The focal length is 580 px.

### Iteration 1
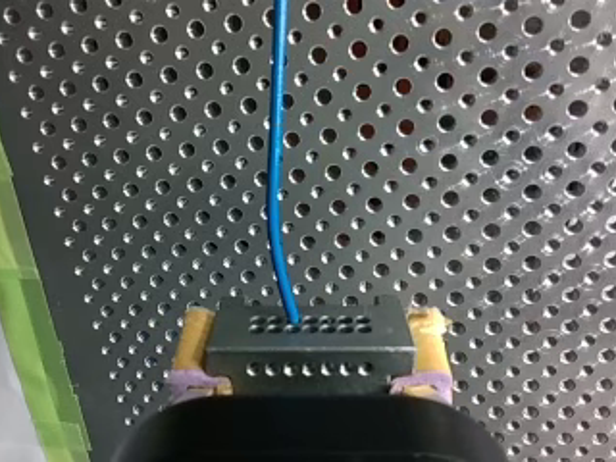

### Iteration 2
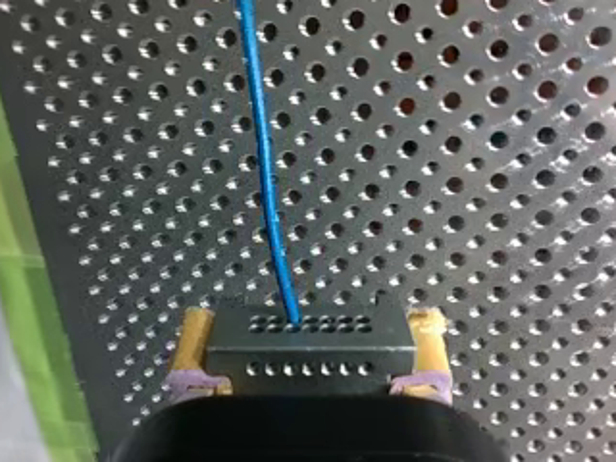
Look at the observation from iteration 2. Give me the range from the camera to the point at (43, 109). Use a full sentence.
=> The point at (43, 109) is at a depth of 30.7 cm.
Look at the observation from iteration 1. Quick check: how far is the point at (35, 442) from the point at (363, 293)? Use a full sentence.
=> Going straight from the point at (35, 442) to the point at (363, 293) covers 28.8 cm.
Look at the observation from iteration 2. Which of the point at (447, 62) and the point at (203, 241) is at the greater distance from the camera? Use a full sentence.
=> Between the point at (447, 62) and the point at (203, 241), the one lying at greater depth is the point at (203, 241).
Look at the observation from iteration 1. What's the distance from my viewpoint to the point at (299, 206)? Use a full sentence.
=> Relative to the camera, the point at (299, 206) sits at a depth of 32.8 cm.
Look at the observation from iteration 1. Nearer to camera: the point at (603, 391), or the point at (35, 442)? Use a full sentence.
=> Of the two, the point at (603, 391) and the point at (35, 442), the one nearest the camera is the point at (603, 391).
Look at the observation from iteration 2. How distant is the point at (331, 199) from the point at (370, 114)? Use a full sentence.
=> The real-world distance between the point at (370, 114) and the point at (331, 199) is approximately 4.8 cm.
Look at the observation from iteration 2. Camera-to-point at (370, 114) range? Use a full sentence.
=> The z-distance from the camera to the point at (370, 114) is 27.5 cm.
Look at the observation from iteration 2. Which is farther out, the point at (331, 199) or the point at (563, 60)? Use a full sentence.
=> As for the point at (331, 199) and the point at (563, 60), the farther away is the point at (331, 199).
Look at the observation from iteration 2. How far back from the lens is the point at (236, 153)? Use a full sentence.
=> The camera is separated from the point at (236, 153) by 29.6 cm.
